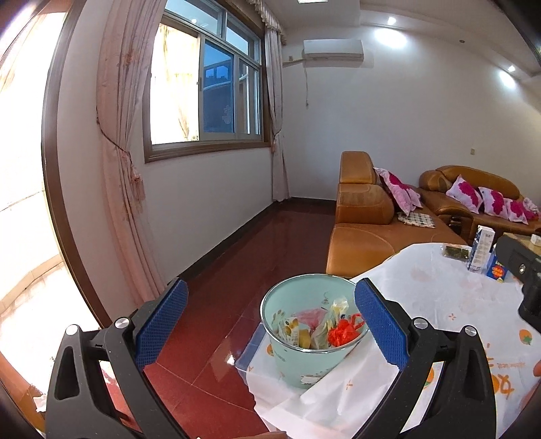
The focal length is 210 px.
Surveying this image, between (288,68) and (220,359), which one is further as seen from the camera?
(288,68)

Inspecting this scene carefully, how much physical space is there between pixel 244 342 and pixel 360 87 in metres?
3.002

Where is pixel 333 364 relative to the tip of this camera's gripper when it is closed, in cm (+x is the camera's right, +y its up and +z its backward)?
(11.6, -22.9, -17.7)

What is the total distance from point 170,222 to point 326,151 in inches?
87.01

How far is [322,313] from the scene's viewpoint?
0.462 m

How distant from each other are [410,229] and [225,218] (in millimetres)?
1472

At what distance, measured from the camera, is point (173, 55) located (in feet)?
3.184

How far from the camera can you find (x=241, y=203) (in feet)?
6.662

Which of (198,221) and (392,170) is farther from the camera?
(392,170)

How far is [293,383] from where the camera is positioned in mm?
373

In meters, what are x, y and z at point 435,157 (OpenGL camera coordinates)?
(2.251, 0.886, -2.092)

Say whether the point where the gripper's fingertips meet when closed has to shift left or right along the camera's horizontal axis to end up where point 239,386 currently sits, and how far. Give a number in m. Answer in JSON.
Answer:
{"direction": "left", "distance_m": 0.135}

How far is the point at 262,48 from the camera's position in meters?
2.002

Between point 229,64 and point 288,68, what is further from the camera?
point 288,68

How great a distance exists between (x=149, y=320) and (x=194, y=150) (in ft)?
4.623

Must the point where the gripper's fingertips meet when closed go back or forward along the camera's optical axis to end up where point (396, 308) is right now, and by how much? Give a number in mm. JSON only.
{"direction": "back", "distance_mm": 53}

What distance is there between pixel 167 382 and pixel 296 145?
2856 millimetres

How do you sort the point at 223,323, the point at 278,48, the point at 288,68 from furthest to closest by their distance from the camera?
the point at 288,68
the point at 278,48
the point at 223,323

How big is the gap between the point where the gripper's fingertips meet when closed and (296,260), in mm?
1594

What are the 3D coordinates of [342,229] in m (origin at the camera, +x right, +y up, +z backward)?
(0.434, -0.046, -1.216)

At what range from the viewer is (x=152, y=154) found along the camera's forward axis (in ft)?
3.155

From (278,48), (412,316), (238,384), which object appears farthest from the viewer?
(278,48)

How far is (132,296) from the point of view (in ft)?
2.900

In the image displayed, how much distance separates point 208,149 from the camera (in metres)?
1.434

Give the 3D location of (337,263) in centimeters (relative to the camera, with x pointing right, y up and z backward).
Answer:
(33.5, -20.8, -100.7)

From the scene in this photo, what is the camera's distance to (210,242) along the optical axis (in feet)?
5.266

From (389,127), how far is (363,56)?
1.053 metres
